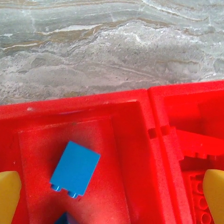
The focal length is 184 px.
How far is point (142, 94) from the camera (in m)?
0.138
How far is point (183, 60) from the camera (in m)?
0.250
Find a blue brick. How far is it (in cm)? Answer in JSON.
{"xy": [74, 169], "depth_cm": 15.8}
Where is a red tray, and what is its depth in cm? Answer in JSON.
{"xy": [152, 100], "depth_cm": 13.8}
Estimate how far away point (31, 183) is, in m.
0.176
